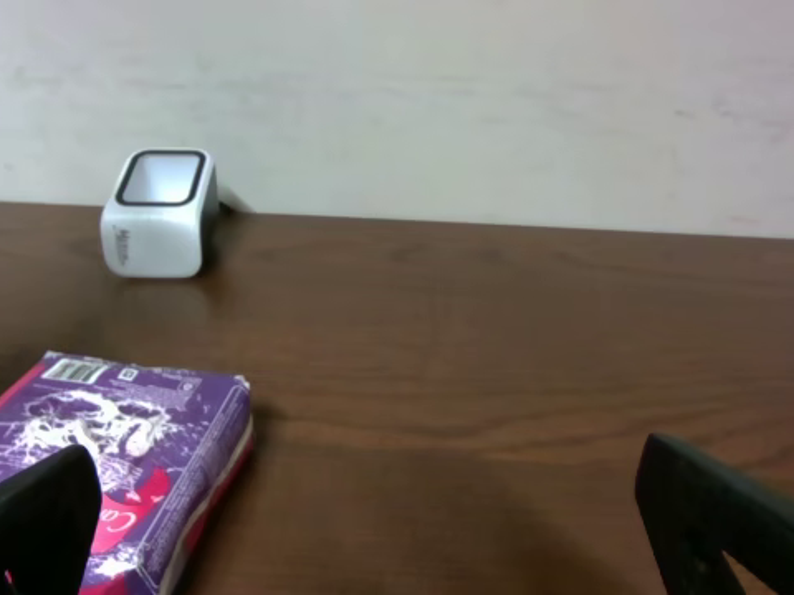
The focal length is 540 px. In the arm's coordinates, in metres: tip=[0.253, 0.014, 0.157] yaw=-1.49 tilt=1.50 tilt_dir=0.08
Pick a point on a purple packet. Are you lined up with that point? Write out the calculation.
Purple packet: pixel (157, 397)
Where the gripper would land if it went straight down: below the image
Error right in the image ~ -0.100 m
Error up in the image ~ 0.143 m
Image right, in the arm's axes = (cos(yaw), sin(yaw)) = (cos(-1.49), sin(-1.49)) = (0.081, -0.997)
Image up, in the arm's axes = (-sin(yaw), cos(yaw)) = (0.997, 0.081)
Move = error right * image right + error up * image up = -0.100 * (0.081, -0.997) + 0.143 * (0.997, 0.081) = (0.134, 0.111) m
New position = tip + move = (0.253, 0.014) + (0.134, 0.111) = (0.387, 0.125) m
Distance to move = sqrt(0.134**2 + 0.111**2) = 0.174 m
Lined up (within 0.02 m)? 0.174 >= 0.02, so no
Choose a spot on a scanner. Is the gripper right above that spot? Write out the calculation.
Scanner: pixel (161, 215)
Where the gripper would land if it went straight down: below the image
Error right in the image ~ -0.170 m
Error up in the image ~ 0.371 m
Image right, in the arm's axes = (cos(yaw), sin(yaw)) = (cos(-1.49), sin(-1.49)) = (0.081, -0.997)
Image up, in the arm's axes = (-sin(yaw), cos(yaw)) = (0.997, 0.081)
Move = error right * image right + error up * image up = -0.170 * (0.081, -0.997) + 0.371 * (0.997, 0.081) = (0.356, 0.200) m
New position = tip + move = (0.253, 0.014) + (0.356, 0.200) = (0.609, 0.214) m
Distance to move = sqrt(0.356**2 + 0.200**2) = 0.408 m
Lined up (within 0.02 m)? 0.408 >= 0.02, so no
